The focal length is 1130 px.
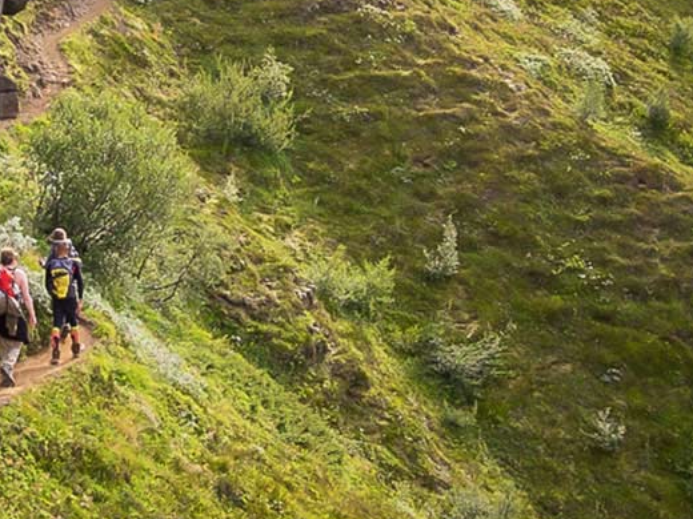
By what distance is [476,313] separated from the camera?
3480cm

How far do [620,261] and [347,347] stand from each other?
10.9m

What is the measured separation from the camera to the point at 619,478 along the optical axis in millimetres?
31756

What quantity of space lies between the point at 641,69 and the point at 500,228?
638 inches

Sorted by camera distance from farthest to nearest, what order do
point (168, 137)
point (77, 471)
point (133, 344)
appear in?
point (168, 137)
point (133, 344)
point (77, 471)

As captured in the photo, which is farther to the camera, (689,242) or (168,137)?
(689,242)

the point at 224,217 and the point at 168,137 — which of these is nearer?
the point at 168,137

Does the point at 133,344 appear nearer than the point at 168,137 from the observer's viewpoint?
Yes

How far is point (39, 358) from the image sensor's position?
755 inches

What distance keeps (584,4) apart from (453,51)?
13.0 metres

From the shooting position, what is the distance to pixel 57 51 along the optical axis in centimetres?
3602

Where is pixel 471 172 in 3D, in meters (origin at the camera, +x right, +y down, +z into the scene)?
(4.11, -2.96, 38.61)

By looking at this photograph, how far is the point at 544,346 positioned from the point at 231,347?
430 inches

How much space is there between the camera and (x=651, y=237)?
123ft

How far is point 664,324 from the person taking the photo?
3531 centimetres

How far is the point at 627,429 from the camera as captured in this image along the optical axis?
32.9 meters

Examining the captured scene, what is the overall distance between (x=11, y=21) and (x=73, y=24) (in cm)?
354

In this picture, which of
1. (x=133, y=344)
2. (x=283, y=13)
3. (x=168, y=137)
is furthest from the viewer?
(x=283, y=13)

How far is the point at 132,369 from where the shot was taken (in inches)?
804

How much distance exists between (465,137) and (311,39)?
7386 millimetres

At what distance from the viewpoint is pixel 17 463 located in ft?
49.4

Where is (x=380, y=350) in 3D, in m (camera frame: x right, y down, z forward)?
(0.88, 2.49, 31.87)

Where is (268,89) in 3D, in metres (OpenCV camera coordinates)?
(-2.68, -5.87, 38.64)
